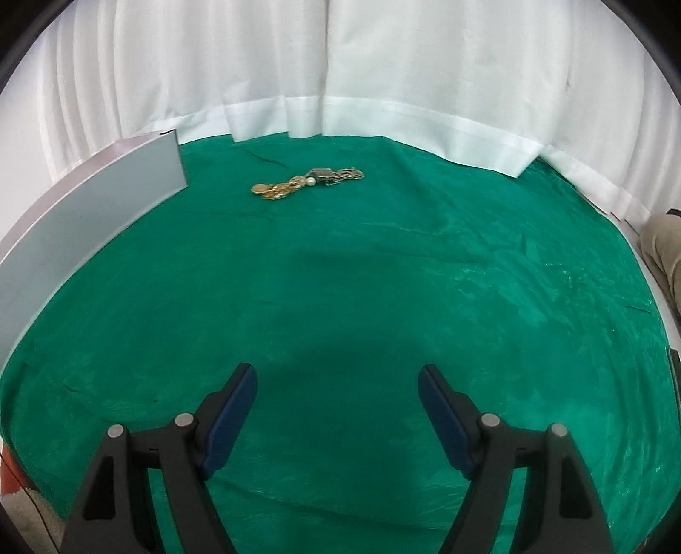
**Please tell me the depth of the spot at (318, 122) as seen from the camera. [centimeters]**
43.8 centimeters

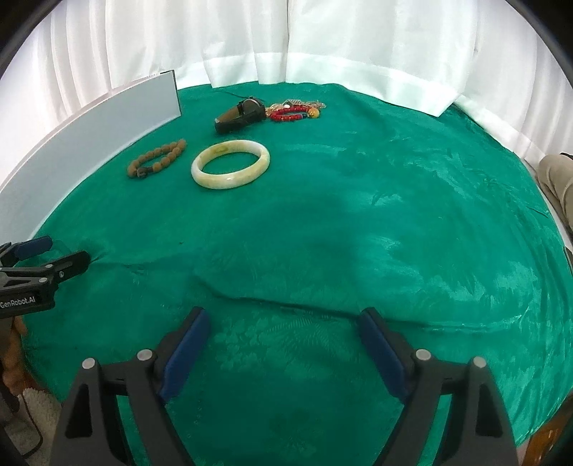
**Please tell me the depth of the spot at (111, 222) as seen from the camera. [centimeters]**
16.0 centimeters

